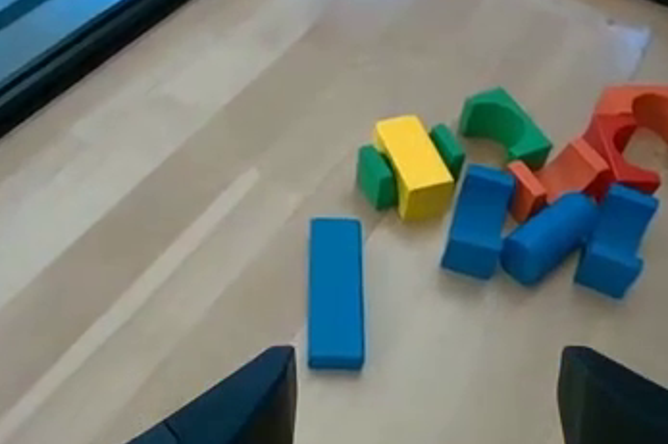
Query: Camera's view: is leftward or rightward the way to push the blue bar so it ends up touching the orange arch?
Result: Rightward
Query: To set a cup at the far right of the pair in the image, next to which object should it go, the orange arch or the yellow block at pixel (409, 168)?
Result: The orange arch
